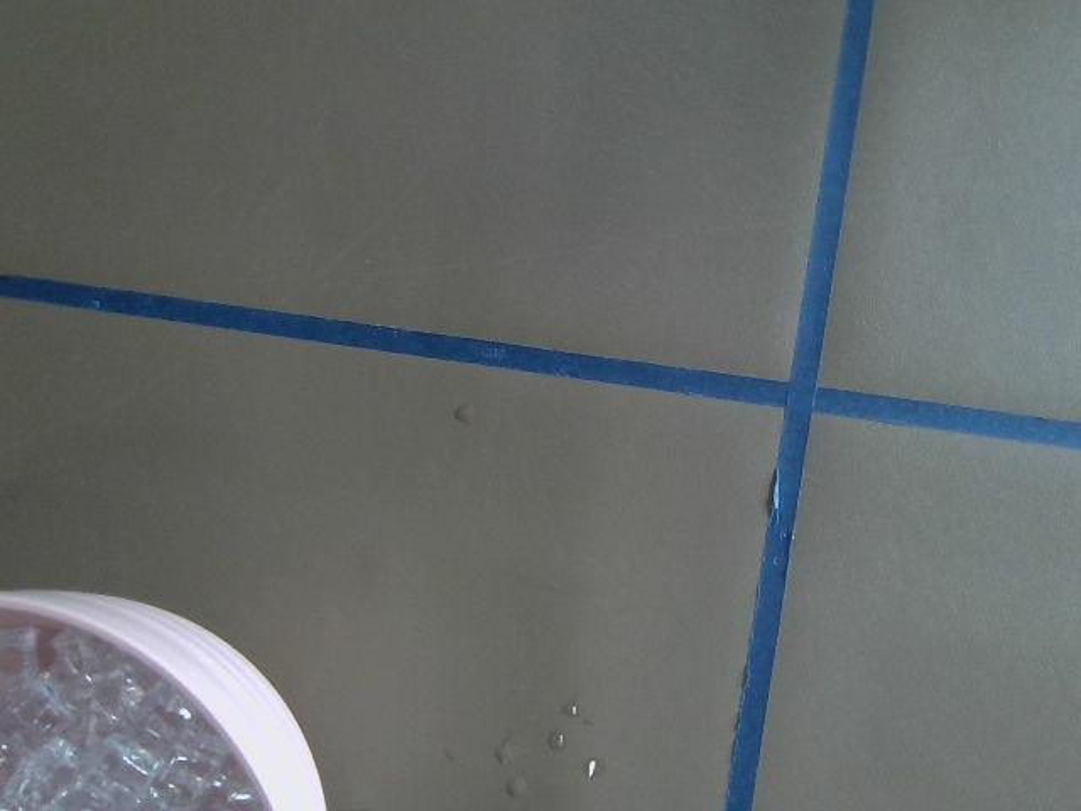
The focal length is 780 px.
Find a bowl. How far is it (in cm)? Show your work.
Position in the image: (255, 708)
Edges: (68, 592), (320, 779)
Size in pixels = sqrt((320 - 68)^2 + (779 - 592)^2) = 314 px
Physical size ≈ 10.4 cm
Depth = focal length * physical size / size in pixels = 780 * 10.4 / 314 = 25.8 cm
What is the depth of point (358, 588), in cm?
31.7
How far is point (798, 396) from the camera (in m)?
0.30
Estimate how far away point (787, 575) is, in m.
0.30
